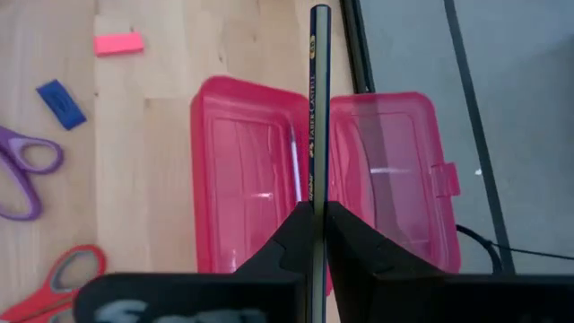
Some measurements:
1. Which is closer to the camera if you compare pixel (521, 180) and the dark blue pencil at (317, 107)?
The dark blue pencil at (317, 107), I think.
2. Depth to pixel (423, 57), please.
It's roughly 1488 mm from the lens.
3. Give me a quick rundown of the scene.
A wrist or gripper camera is looking down at a light wood surface with an open pink plastic box near its edge. Purple-handled and red-handled scissors sit on the left, along with a small blue block and a small pink block. A dark pencil is held upright in the view between black gripper fingers, and there's a grey floor on the right.
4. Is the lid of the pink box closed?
No, the box is lying open.
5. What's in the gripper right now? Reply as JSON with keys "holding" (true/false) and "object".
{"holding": true, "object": "dark pencil with gold lettering"}
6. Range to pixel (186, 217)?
Its depth is about 302 mm.
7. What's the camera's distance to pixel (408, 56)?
Around 1459 mm.
